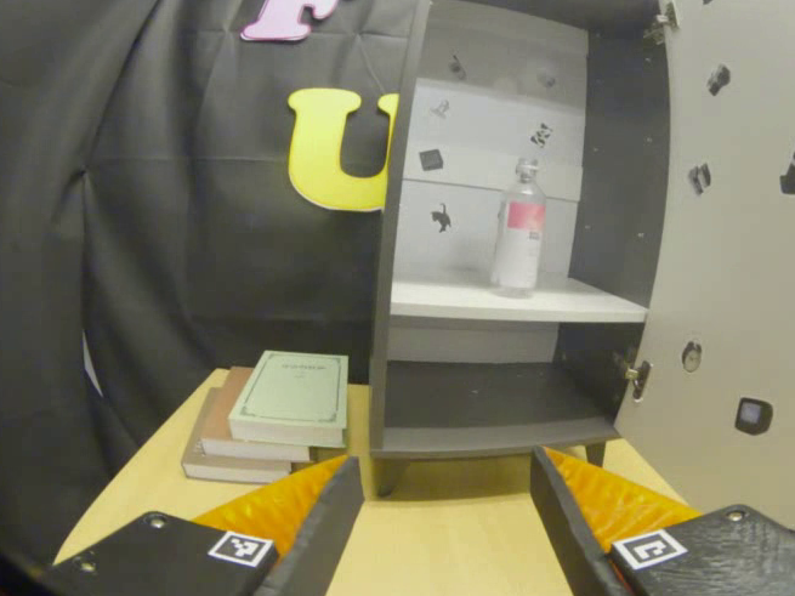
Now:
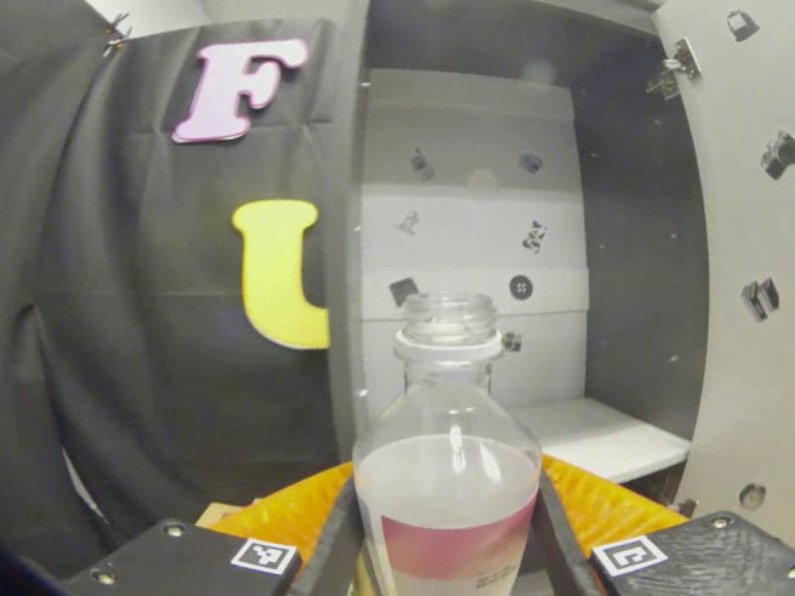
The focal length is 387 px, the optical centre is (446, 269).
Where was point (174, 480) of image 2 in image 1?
[187, 342]
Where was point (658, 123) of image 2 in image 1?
[648, 60]
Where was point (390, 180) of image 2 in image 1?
[430, 76]
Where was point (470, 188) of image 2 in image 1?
[495, 92]
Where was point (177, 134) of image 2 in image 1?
[245, 33]
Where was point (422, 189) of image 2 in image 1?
[455, 86]
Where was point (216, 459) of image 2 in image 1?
[237, 314]
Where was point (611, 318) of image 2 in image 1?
[594, 207]
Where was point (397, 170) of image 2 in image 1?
[437, 70]
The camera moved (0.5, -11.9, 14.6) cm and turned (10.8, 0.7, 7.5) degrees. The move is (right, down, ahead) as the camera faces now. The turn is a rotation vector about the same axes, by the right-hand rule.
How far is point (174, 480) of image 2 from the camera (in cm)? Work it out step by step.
Match in image 1: (187, 342)
Lens distortion: too large to triangulate
Estimated depth ~ 56.5 cm
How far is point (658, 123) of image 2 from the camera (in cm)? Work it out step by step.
Match in image 1: (648, 60)
Lens distortion: too large to triangulate
Estimated depth ~ 40.8 cm
